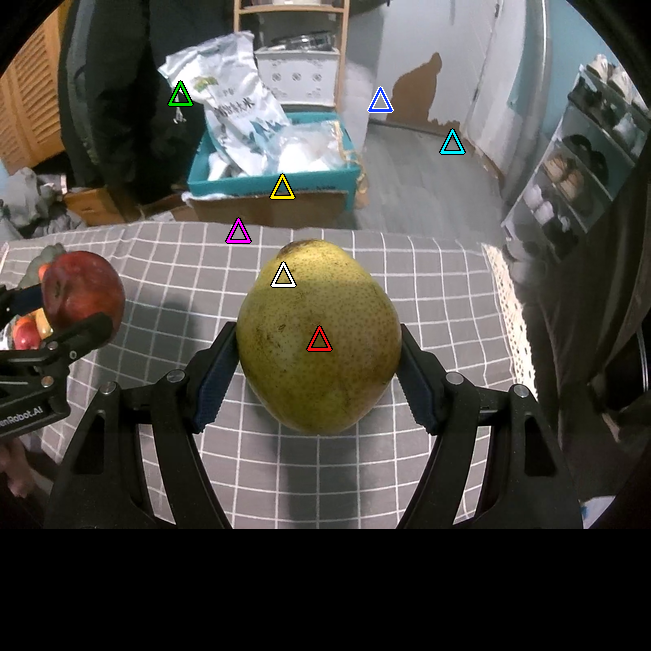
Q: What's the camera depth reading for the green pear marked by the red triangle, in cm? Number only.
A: 7.4
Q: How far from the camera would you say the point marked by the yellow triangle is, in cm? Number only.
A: 46.9
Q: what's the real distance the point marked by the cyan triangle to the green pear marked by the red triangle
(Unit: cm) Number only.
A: 185.5
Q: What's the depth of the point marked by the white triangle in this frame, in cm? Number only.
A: 8.7
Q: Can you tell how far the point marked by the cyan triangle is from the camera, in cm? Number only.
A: 140.4
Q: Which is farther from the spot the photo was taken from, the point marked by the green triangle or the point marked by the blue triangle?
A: point marked by the blue triangle
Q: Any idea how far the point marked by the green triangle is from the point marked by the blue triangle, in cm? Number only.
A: 131.4
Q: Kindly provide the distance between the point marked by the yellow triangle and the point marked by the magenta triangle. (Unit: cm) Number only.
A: 18.3
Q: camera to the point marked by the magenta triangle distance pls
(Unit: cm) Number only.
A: 32.4
